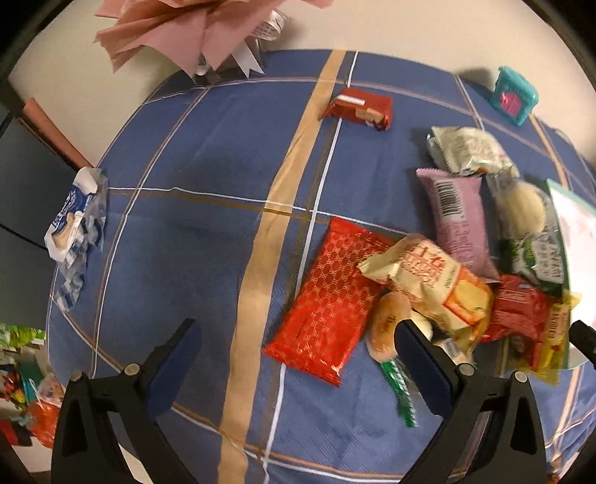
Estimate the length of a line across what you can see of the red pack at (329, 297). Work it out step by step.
Physical size: about 5.3 cm
Edge pixels: (302, 285), (368, 315)
Size in the image = sqrt((368 - 302)^2 + (315 - 285)^2) = 72 px
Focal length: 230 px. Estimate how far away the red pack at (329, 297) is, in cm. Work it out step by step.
Depth = focal length * physical size / size in the image = 230 * 5.3 / 72 = 16.9 cm
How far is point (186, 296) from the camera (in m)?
0.185
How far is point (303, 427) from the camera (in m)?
0.140
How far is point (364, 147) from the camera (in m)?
0.210
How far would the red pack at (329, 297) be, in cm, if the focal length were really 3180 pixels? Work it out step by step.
Depth = focal length * physical size / size in the image = 3180 * 5.3 / 72 = 234.1 cm
